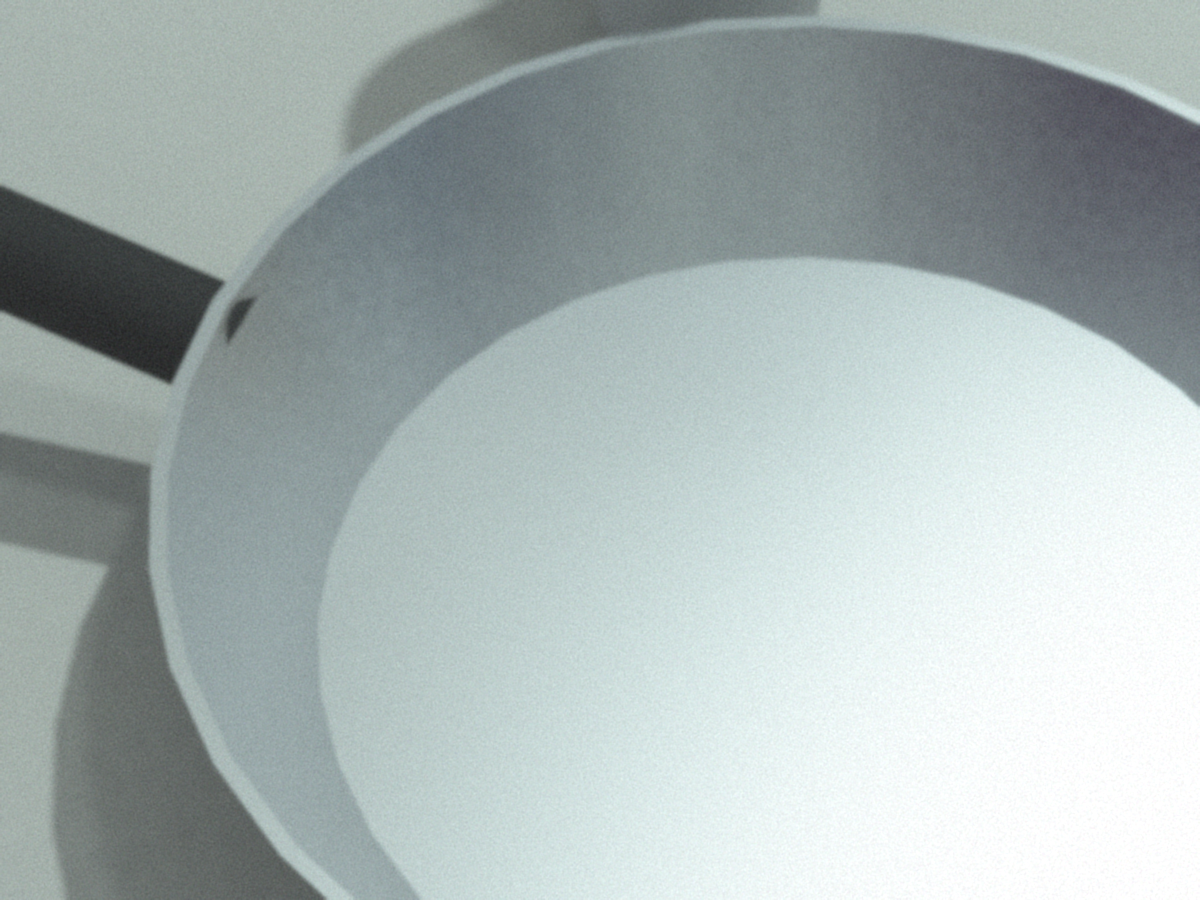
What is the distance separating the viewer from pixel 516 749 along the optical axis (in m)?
0.57

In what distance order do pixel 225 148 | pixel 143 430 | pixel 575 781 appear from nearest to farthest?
pixel 575 781 < pixel 143 430 < pixel 225 148

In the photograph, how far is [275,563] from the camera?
0.58 meters

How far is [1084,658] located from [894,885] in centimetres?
6.2

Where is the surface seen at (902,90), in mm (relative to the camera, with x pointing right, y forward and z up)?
(60, 634, 71)

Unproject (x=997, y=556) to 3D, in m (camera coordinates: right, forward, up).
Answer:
(0.074, 0.598, -0.020)

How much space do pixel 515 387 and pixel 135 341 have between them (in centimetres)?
8.0

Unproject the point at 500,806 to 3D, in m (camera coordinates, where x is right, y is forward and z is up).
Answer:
(-0.017, 0.561, -0.062)

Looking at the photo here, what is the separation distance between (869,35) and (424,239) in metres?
0.10

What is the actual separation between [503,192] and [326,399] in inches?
2.26

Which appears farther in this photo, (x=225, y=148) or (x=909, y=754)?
(x=225, y=148)

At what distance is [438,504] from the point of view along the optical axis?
60.4 cm

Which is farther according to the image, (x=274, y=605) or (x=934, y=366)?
(x=934, y=366)

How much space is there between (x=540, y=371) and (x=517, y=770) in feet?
0.31

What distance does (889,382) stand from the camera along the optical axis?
626 mm

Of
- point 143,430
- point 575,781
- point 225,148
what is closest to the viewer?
point 575,781

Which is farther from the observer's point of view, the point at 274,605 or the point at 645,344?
the point at 645,344

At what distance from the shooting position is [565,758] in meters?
0.57

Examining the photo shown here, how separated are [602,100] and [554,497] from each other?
0.266 feet

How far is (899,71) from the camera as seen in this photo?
2.075ft

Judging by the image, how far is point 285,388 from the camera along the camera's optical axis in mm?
591

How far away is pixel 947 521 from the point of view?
1.980 feet

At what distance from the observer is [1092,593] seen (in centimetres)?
59.3
